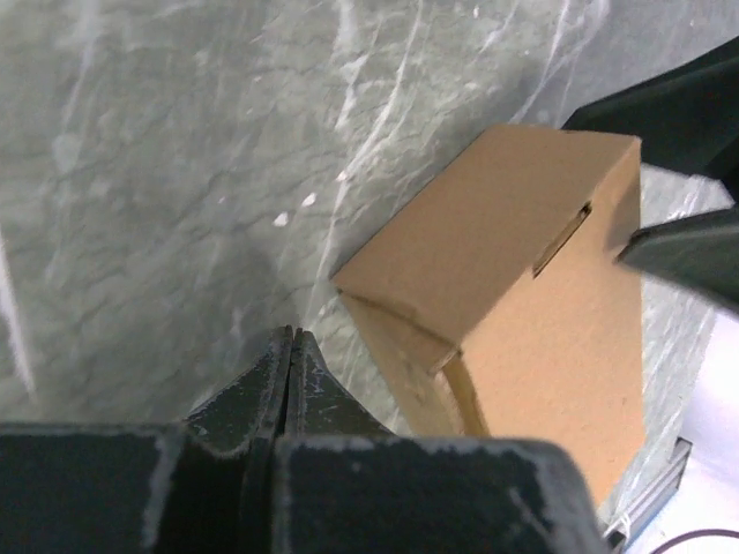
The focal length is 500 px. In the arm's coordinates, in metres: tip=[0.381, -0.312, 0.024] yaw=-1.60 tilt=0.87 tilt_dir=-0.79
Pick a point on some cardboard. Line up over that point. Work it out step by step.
Cardboard: at (492, 299)
Going straight down, the gripper lands at: (284, 332)
Error right in the picture ≈ 0.027 m
Error up in the picture ≈ 0.020 m
Picture right, in the arm's axes = (cos(yaw), sin(yaw)) = (cos(-1.60), sin(-1.60)) = (-0.029, -1.000)
Picture up, in the arm's axes = (-sin(yaw), cos(yaw)) = (1.000, -0.029)
Move = error right × picture right + error up × picture up = 0.027 × (-0.029, -1.000) + 0.020 × (1.000, -0.029) = (0.019, -0.028) m
Goal = tip + move = (0.381, -0.312) + (0.019, -0.028) = (0.400, -0.340) m
Length of the move = √(0.019² + (-0.028)²) = 0.034 m
Lined up before the move (within 0.02 m)? 0.034 ≥ 0.02, so no
